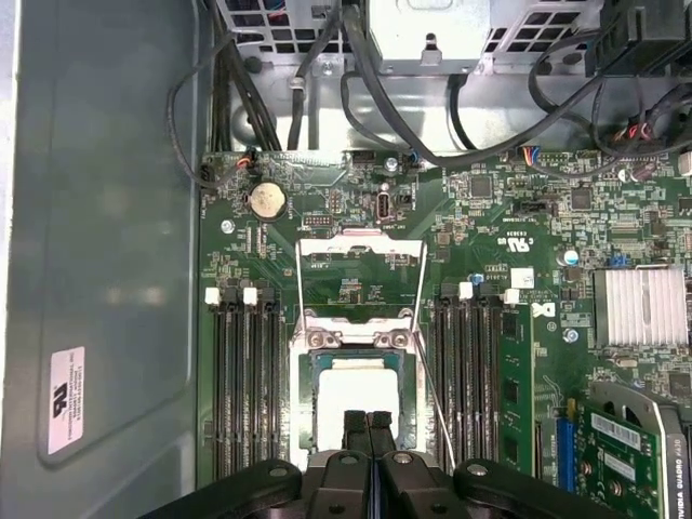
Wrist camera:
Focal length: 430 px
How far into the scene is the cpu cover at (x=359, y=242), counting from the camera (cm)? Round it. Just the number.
24
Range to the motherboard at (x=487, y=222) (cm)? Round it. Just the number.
25
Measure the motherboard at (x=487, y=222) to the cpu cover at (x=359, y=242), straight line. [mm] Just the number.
74
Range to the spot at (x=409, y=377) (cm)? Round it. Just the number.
24
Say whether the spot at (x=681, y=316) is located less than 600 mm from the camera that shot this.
yes
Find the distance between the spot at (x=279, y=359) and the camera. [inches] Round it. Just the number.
9
